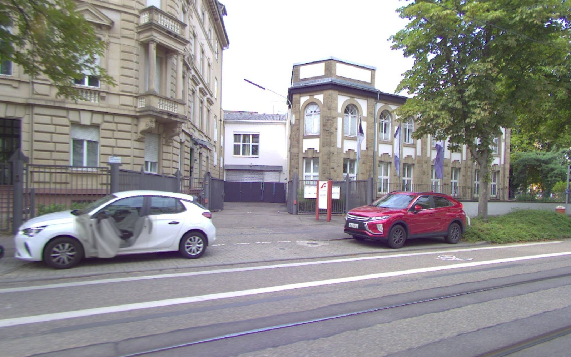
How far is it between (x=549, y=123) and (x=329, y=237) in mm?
22032

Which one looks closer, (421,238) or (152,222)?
(152,222)

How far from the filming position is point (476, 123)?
45.3 ft

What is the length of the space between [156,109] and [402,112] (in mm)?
11029

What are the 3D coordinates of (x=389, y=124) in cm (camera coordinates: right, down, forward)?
(747, -372, 2567)

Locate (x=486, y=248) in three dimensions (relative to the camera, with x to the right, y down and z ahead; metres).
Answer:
(5.70, 1.93, 10.09)

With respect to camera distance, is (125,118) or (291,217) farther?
(125,118)

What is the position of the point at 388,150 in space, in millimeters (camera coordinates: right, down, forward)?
(7427, -1915, 25592)

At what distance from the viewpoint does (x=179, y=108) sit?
1813cm

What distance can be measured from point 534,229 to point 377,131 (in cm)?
1277

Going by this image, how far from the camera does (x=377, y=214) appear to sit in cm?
1040

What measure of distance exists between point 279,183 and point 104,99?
21.9 m

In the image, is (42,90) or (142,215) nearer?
(142,215)

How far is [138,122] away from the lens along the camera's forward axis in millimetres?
16771

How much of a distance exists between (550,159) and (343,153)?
25.6 metres

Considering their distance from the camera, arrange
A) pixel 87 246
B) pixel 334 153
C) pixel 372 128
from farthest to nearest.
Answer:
pixel 372 128
pixel 334 153
pixel 87 246

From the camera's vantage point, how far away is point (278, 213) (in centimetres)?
1769

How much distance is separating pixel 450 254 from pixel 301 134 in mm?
15790

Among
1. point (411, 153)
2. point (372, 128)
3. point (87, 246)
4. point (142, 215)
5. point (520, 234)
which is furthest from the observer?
point (411, 153)

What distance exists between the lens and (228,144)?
3966cm

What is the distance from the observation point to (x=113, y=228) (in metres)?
7.02

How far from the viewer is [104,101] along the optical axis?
53.0 ft

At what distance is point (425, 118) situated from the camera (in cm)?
1341
